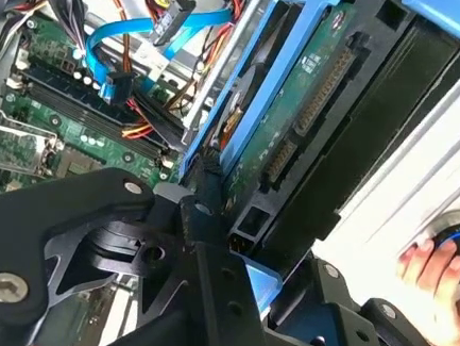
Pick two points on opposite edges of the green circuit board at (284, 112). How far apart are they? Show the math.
Physical size ~ 6.4 cm
Opposite edges: (225, 212), (349, 5)
Size in the image = sqrt((349 - 225)**2 + (212 - 5)**2) = 241 px
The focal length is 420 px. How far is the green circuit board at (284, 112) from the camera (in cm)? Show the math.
Depth = focal length * physical size / size in the image = 420 * 6.4 / 241 = 11.2 cm
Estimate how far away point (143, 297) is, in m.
0.108
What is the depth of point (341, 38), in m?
0.098
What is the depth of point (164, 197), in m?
0.119
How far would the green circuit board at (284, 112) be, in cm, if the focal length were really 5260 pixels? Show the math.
Depth = focal length * physical size / size in the image = 5260 * 6.4 / 241 = 139.7 cm
